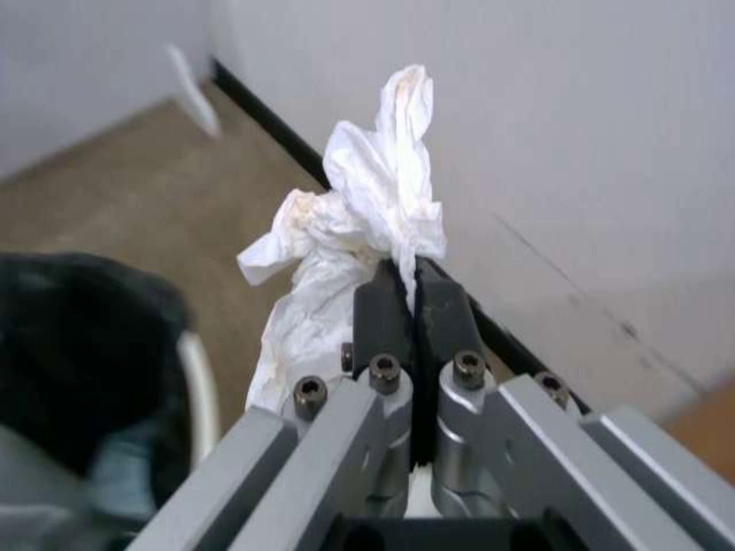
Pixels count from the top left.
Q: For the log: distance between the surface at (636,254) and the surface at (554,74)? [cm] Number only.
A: 20.9
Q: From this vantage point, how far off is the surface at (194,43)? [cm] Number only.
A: 88.1
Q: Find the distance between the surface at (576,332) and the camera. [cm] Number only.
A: 60.5
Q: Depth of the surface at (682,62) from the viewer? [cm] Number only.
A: 37.8
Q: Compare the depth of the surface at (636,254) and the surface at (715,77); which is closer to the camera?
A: surface at (715,77)
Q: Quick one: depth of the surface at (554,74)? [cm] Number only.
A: 45.9
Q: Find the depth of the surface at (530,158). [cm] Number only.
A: 52.7
